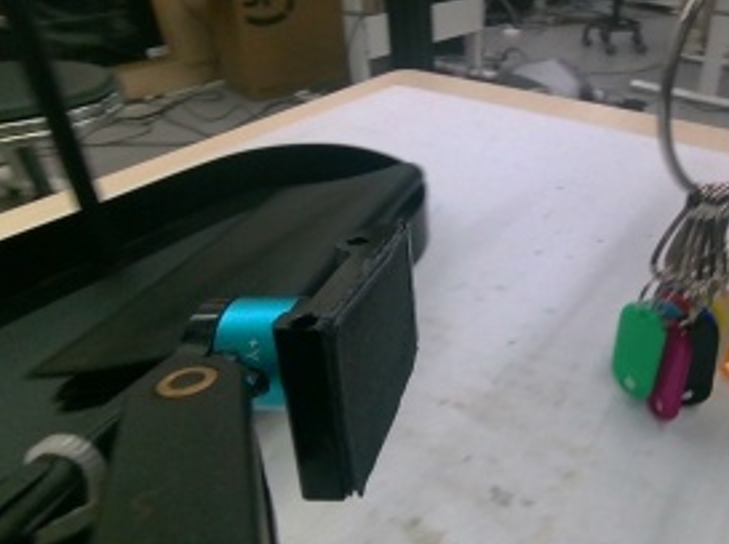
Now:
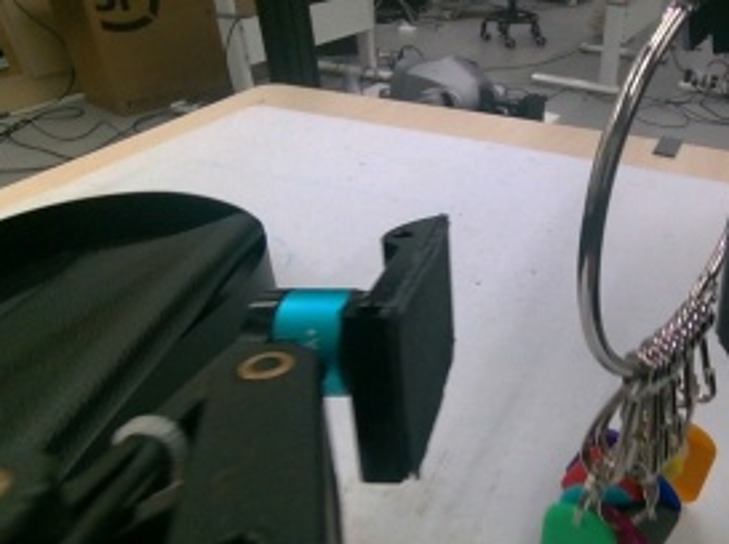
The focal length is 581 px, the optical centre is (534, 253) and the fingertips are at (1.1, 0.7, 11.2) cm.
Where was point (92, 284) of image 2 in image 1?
[281, 217]
